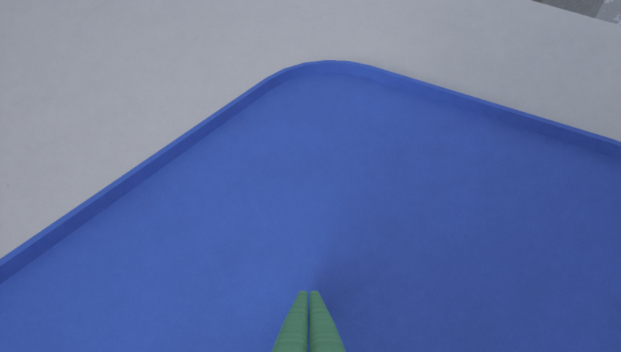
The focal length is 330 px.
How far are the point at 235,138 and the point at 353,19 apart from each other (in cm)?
19.4

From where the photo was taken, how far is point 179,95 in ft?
0.81

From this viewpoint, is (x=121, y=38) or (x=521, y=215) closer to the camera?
(x=521, y=215)

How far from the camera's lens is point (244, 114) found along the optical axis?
0.22 metres

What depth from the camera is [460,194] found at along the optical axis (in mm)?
167

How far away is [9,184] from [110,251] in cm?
9.4

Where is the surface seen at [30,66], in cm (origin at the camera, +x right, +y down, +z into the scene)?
(-24.3, -9.5, 28.9)

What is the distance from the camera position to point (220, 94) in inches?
9.63

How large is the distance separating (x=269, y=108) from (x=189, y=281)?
124 mm

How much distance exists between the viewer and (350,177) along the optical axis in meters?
0.18

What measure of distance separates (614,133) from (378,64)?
0.509ft

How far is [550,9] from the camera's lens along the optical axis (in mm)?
314

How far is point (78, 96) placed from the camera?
25.2 centimetres

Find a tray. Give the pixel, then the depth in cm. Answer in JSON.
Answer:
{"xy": [340, 219], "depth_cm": 16.0}

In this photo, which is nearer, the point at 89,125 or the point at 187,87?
the point at 89,125

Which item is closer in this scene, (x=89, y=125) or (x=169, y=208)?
(x=169, y=208)

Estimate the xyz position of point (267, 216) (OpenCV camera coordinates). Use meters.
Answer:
(-0.021, 0.020, 0.163)

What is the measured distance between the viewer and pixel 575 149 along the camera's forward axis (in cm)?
18.4
